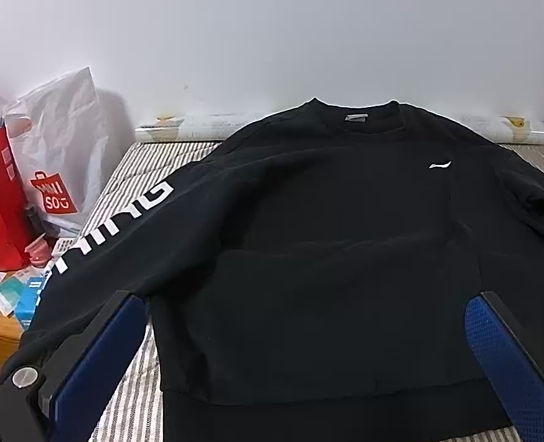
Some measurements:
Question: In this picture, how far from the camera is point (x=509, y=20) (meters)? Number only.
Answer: 0.525

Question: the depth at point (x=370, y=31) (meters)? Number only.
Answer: 0.582

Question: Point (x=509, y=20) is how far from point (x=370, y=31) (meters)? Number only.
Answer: 0.270

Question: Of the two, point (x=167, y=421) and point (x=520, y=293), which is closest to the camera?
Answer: point (x=167, y=421)

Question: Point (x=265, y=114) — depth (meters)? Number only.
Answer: 0.696

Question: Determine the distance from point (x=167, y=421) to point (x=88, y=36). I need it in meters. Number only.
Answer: 0.655

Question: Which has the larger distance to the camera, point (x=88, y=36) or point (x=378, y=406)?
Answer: point (x=88, y=36)

